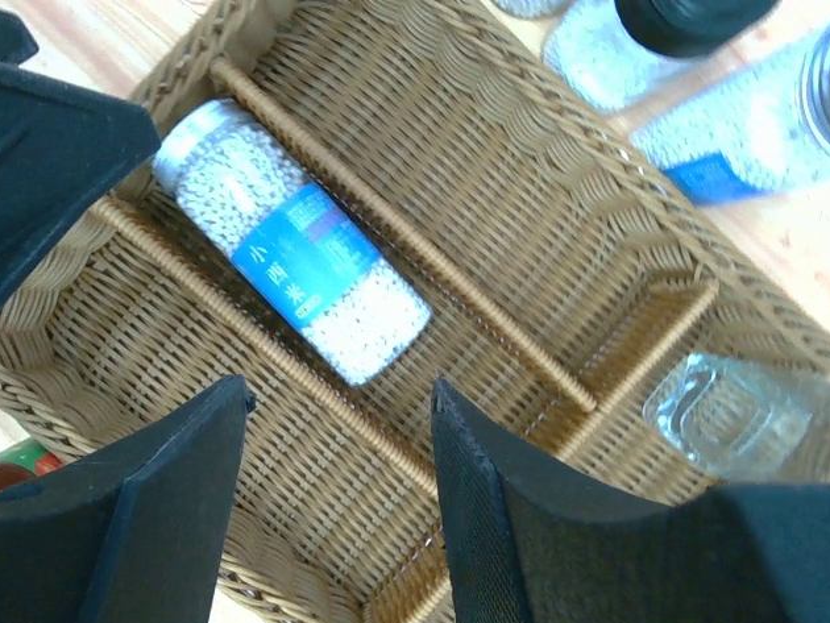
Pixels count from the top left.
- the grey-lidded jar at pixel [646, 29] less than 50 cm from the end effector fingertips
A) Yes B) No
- A
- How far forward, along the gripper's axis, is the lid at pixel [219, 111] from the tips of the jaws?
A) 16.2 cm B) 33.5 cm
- A
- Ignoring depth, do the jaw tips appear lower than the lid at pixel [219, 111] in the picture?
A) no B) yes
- B
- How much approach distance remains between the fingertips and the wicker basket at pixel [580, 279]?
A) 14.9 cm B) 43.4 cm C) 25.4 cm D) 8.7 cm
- A
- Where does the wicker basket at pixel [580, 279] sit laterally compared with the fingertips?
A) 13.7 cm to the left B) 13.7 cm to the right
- B
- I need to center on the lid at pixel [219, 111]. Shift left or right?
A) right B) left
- B
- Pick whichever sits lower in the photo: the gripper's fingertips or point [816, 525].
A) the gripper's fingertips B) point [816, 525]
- B
